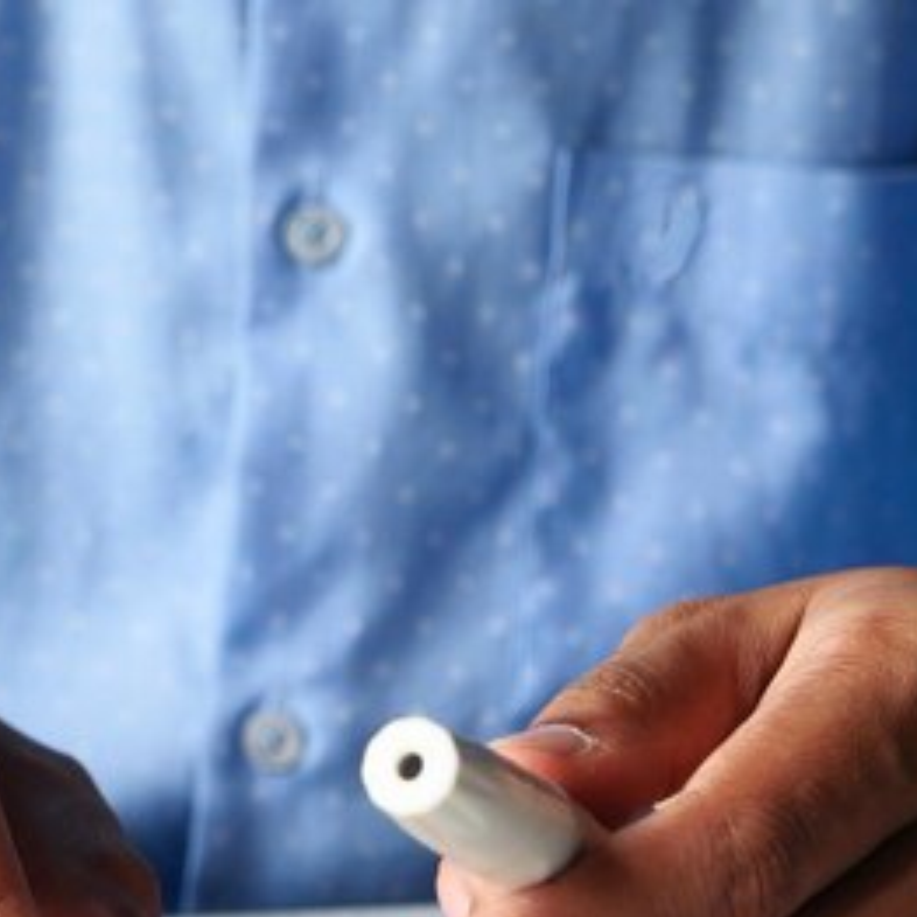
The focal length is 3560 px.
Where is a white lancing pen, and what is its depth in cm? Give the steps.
Location: (470, 803)
Endpoints: (365, 747), (572, 859)
Apparent size = sqrt((572 - 365)^2 + (859 - 747)^2) = 235 px
Real size ≈ 3.3 cm
Depth = focal length * real size / apparent size = 3560 * 3.3 / 235 = 50.0 cm
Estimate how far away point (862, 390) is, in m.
0.817
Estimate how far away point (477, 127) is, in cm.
79.1
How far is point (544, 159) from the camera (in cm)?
79.6
